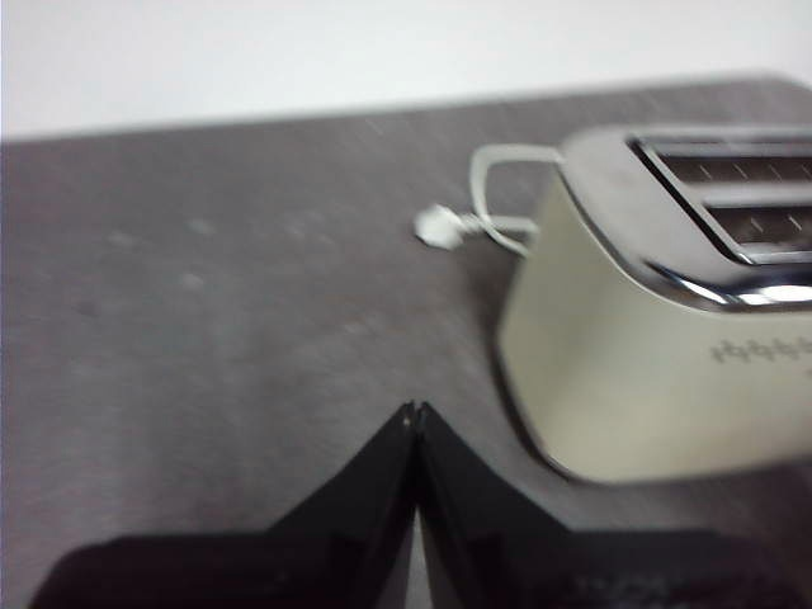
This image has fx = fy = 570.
(1) gripper has to go right for the toaster @ 655,336?
Solution: yes
(2) The toaster @ 655,336: still ahead of the fingertips after they advance 9.2 inches in the direction they face?
Solution: no
